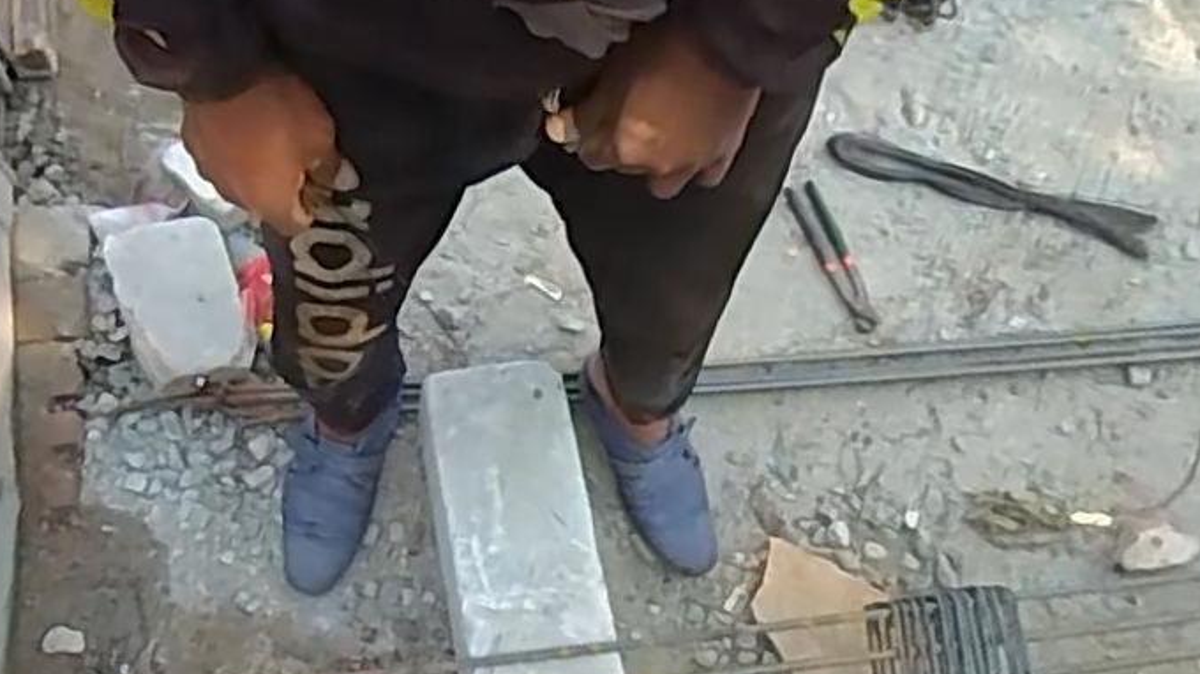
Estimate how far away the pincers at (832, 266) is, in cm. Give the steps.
Opposite edges: (795, 183), (874, 334)
Real span: about 22.9 cm
Span in the image = sqrt((874 - 795)^2 + (334 - 183)^2) = 170 px
Focal length: about 1070 px
Distance = focal length * real span / span in the image = 1070 * 22.9 / 170 = 144.1 cm
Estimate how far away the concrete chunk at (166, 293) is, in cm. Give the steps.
Opposite edges: (155, 221), (198, 380)
Real span: about 19.9 cm
Span in the image = sqrt((198 - 155)^2 + (380 - 221)^2) = 165 px
Distance = focal length * real span / span in the image = 1070 * 19.9 / 165 = 129.0 cm
